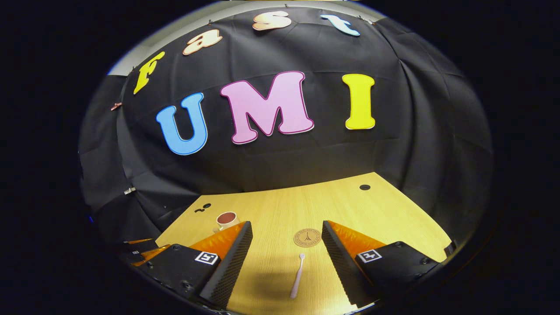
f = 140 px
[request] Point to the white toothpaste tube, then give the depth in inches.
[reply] I can't find the white toothpaste tube in this picture.
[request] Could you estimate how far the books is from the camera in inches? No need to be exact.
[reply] The camera can't see the books from here.
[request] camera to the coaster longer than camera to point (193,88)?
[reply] Nope.
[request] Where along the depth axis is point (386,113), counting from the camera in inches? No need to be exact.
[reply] 21 inches.
